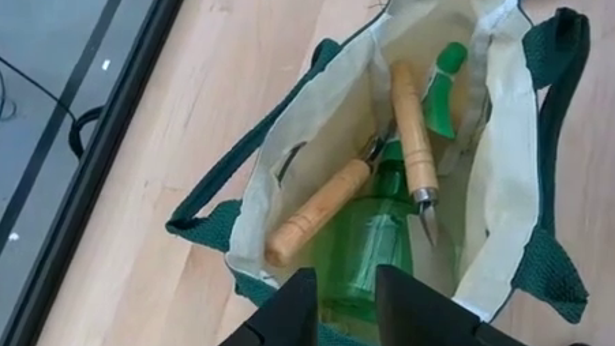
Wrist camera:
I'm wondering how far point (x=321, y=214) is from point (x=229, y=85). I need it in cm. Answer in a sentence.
As the crow flies, point (x=229, y=85) to point (x=321, y=214) is 23 centimetres.
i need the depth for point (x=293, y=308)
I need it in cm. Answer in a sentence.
From where the picture was taken, point (x=293, y=308) is about 8 centimetres away.
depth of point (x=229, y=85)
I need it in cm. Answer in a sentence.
From the viewpoint of this photo, point (x=229, y=85) is 42 centimetres away.
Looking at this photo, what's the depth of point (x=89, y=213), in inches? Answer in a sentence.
Seen from the camera, point (x=89, y=213) lies at a depth of 16 inches.
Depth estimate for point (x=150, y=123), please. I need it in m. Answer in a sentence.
From the viewpoint of this photo, point (x=150, y=123) is 0.43 metres away.
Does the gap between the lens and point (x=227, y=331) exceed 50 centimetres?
no
